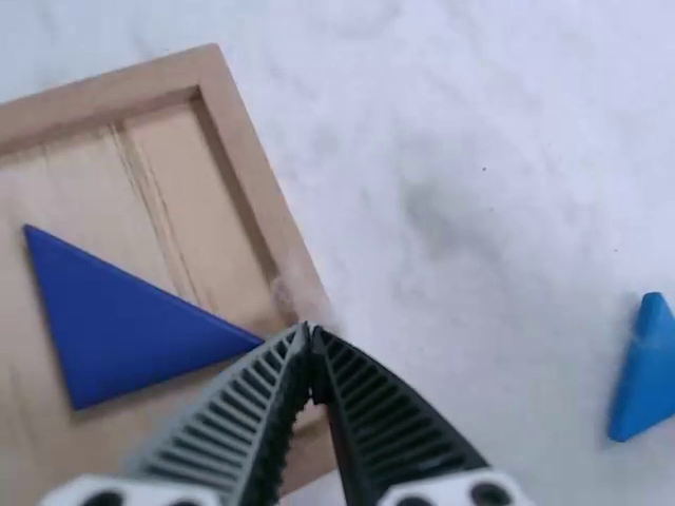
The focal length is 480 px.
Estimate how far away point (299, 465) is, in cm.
13.0
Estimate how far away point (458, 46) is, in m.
0.160
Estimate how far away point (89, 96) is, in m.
0.133
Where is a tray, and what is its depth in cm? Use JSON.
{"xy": [248, 179], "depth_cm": 13.9}
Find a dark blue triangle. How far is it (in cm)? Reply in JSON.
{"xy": [117, 328], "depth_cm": 12.7}
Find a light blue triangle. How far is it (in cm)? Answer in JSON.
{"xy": [643, 369], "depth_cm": 14.6}
